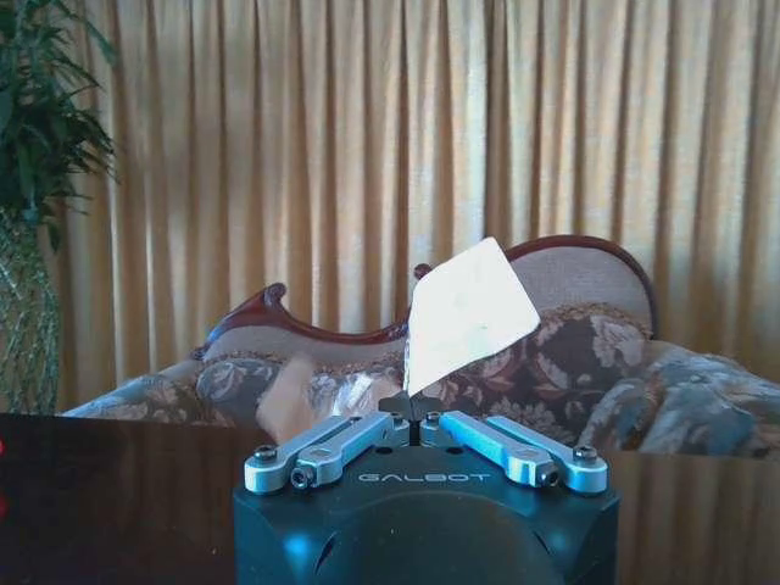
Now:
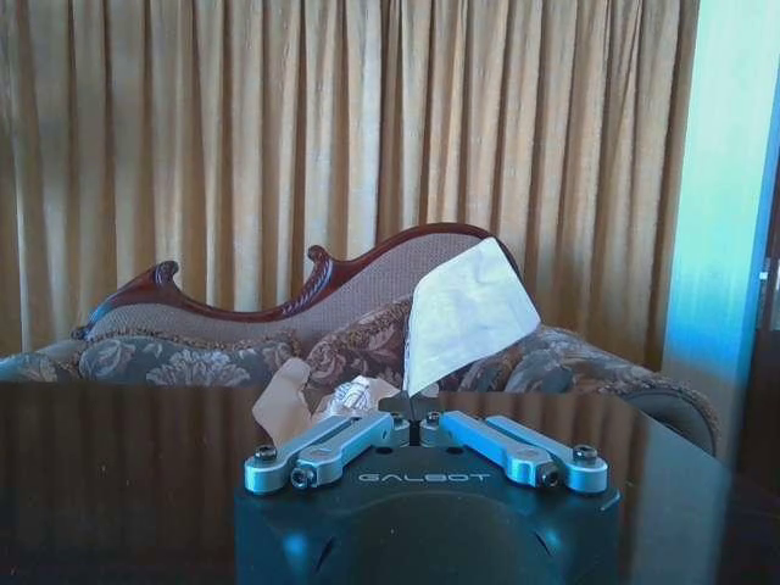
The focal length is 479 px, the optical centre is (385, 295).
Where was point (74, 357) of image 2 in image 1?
[192, 379]
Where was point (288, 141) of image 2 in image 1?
[390, 158]
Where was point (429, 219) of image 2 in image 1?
[542, 233]
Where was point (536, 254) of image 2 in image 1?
[668, 266]
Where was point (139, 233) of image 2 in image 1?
[250, 255]
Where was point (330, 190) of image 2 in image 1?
[435, 205]
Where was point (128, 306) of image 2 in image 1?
[240, 328]
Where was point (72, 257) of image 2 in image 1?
[191, 280]
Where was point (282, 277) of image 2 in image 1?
[386, 297]
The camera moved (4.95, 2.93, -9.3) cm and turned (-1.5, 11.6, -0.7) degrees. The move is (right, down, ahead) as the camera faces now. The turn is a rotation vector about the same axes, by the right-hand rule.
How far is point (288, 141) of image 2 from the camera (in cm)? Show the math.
Same point in image 1: (390, 158)
Lens distortion: small
Without the rotation = (390, 158) rotated by (1.5, -11.6, 0.7) degrees = (293, 141)
Parallax in x = 293 - 288 = 5 px, too small to triangulate
Estimated depth: about 225.8 cm
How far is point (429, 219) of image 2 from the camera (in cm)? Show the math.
Same point in image 1: (542, 233)
Lens distortion: small
Without the rotation = (542, 233) rotated by (1.5, -11.6, 0.7) degrees = (441, 224)
Parallax in x = 441 - 429 = 12 px
Pixels from centre = 441 - 385 = 56 px
Depth = (focal length * move right - pixels from centre * move ahead) / parallax = (479 * 4.95 - 56 * (-9.3)) / 12 = (2371.05 - (-520.8)) / 12 = 2891.85 / 12 = 241.0 cm
